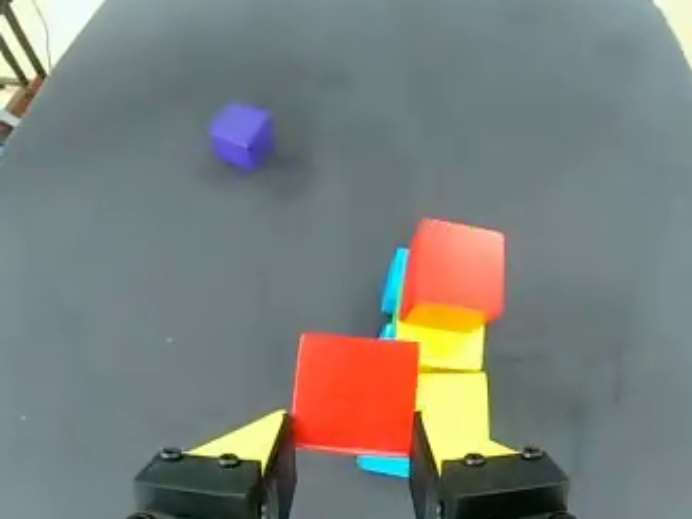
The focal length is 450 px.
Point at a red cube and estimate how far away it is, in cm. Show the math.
Location: (357, 389)
Edge pixels: (293, 390), (415, 401)
Apparent size = sqrt((415 - 293)**2 + (401 - 390)**2) = 122 px
Real size ~ 3.0 cm
Distance = focal length * real size / apparent size = 450 * 3.0 / 122 = 11.1 cm
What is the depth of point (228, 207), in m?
0.276
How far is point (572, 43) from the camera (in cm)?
38.4
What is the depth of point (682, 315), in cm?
27.5
